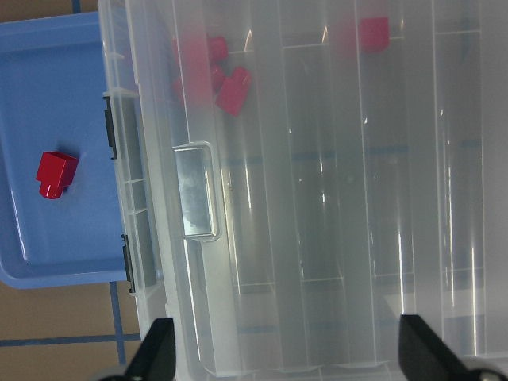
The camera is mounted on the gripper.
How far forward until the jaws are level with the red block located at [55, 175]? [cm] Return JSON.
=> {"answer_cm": 30.7}
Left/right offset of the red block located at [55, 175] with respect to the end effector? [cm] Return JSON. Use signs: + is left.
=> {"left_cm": 26.7}
